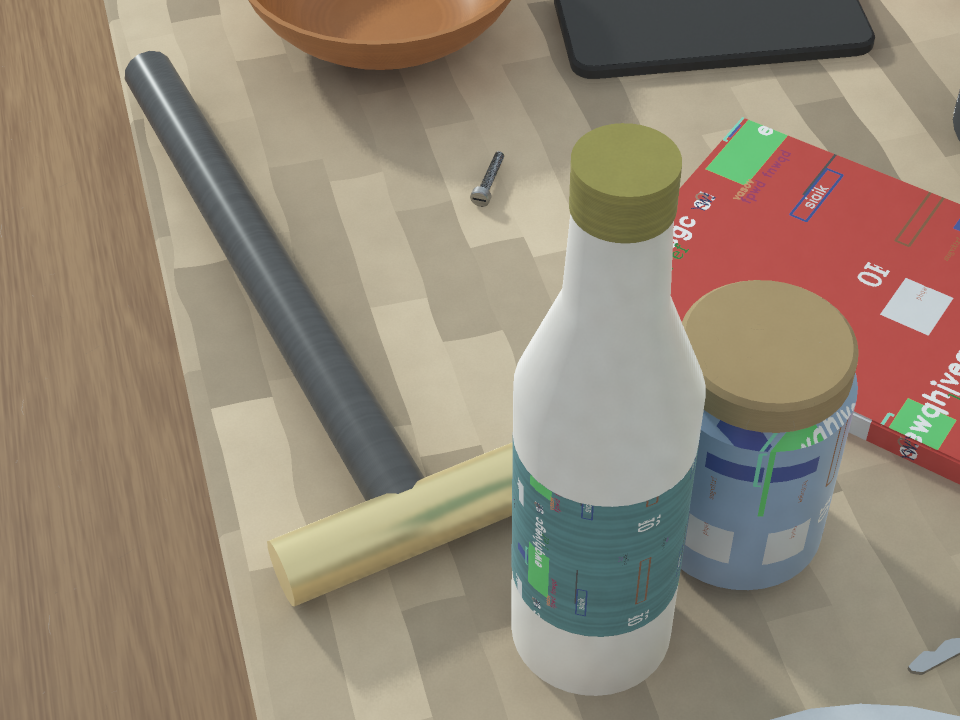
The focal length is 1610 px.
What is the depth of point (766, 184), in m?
0.750
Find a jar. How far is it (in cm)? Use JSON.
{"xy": [766, 430], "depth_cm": 54.1}
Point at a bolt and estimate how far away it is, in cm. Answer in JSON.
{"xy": [483, 191], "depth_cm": 75.3}
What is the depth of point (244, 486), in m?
0.651
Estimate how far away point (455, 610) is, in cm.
61.0
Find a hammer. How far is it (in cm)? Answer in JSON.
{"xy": [323, 375], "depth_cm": 65.7}
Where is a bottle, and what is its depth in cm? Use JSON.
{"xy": [606, 429], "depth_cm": 47.7}
